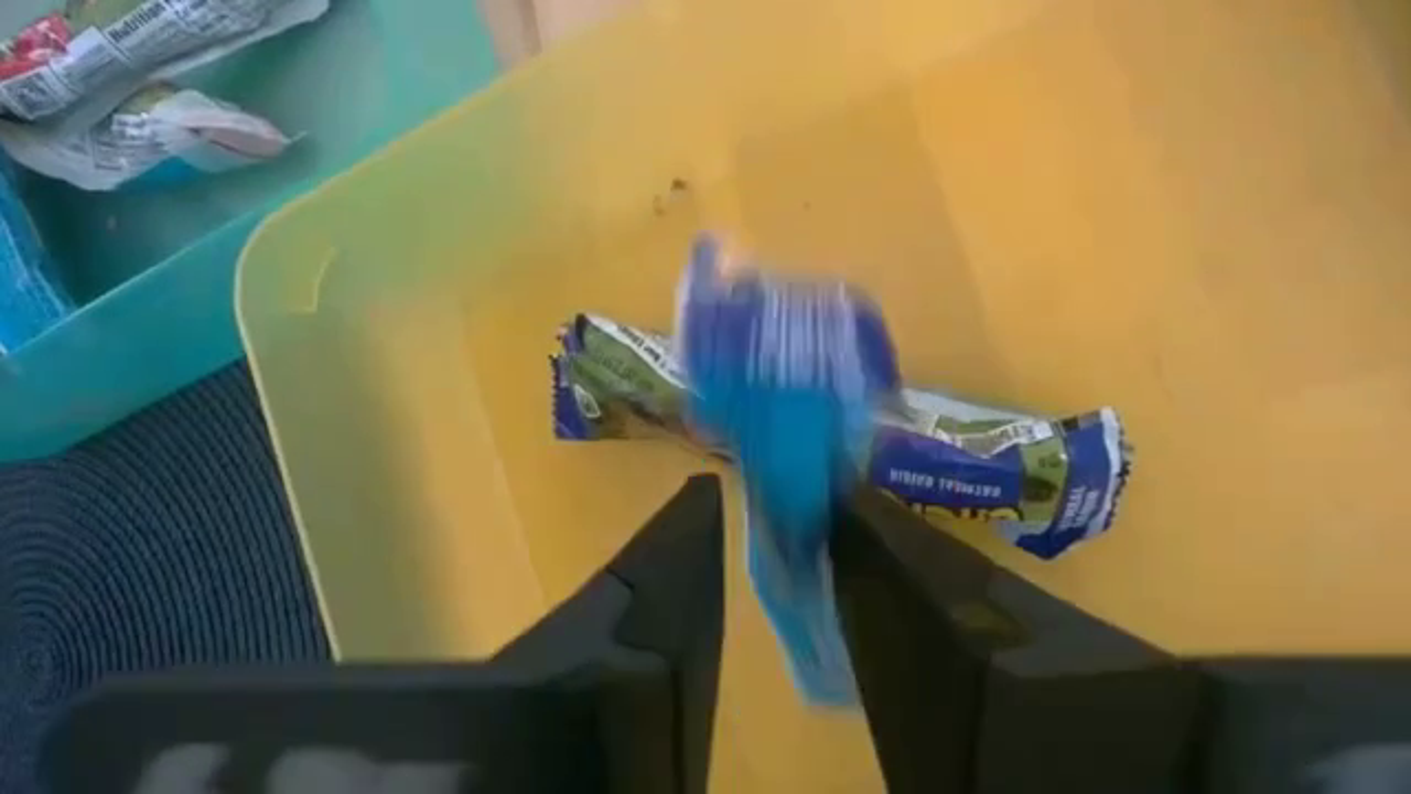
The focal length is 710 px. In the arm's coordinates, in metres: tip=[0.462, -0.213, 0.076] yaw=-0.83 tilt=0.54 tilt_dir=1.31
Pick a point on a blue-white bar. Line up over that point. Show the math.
Blue-white bar: pixel (783, 431)
Spot straight below the gripper: (773, 511)
Offset right in the image ≈ 0.003 m
Offset up in the image ≈ 0.012 m
Image right, in the arm's axes = (cos(yaw), sin(yaw)) = (cos(-0.83), sin(-0.83)) = (0.675, -0.738)
Image up, in the arm's axes = (-sin(yaw), cos(yaw)) = (0.738, 0.675)
Move = offset right × image right + offset up × image up = 0.003 × (0.675, -0.738) + 0.012 × (0.738, 0.675) = (0.011, 0.006) m
Target = tip + move = (0.462, -0.213) + (0.011, 0.006) = (0.473, -0.207) m
Length of the move = √(0.011² + 0.006²) = 0.013 m
Lined up before the move (within 0.02 m)? 0.013 < 0.02, so yes
